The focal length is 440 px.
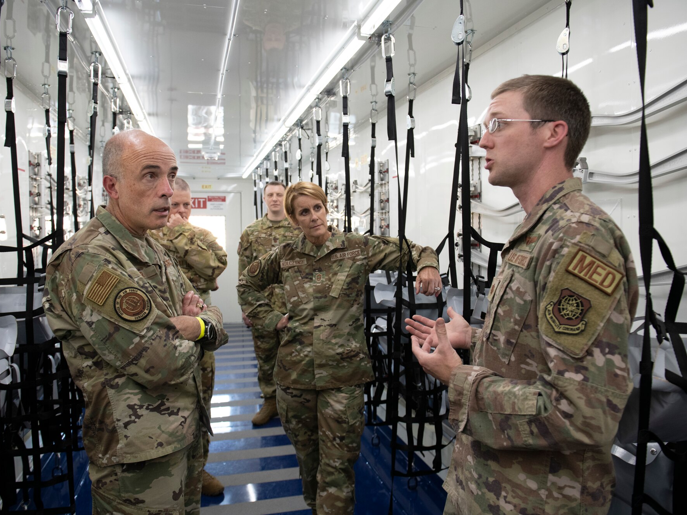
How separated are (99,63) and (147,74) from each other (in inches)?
16.7

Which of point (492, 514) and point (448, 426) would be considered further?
point (448, 426)

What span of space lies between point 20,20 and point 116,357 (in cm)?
222

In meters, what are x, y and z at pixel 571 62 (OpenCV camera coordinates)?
(1.15, -0.98, 2.25)

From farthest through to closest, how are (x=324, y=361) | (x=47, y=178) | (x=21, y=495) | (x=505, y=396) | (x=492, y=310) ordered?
(x=47, y=178)
(x=21, y=495)
(x=324, y=361)
(x=492, y=310)
(x=505, y=396)

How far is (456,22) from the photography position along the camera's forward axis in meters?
1.92

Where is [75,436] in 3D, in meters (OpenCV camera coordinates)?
(-1.56, 1.04, 2.54)

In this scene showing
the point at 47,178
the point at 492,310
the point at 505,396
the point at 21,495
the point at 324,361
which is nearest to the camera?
the point at 505,396

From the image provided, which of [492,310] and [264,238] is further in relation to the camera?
[264,238]

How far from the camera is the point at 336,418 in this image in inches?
83.5

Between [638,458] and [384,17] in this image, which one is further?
[384,17]

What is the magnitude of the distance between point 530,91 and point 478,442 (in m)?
0.91

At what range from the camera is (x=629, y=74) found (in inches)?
77.2

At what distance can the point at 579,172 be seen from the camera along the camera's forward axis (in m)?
2.13

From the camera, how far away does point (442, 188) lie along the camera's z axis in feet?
11.3

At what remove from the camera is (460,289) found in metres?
2.50

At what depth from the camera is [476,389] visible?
1.04m

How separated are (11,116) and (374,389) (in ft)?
10.7

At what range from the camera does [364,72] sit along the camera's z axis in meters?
3.18

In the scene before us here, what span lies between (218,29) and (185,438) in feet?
7.43

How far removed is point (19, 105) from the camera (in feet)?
11.5

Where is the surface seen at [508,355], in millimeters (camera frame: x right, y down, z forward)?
(403, 241, 1096)

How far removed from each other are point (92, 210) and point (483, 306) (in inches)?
107
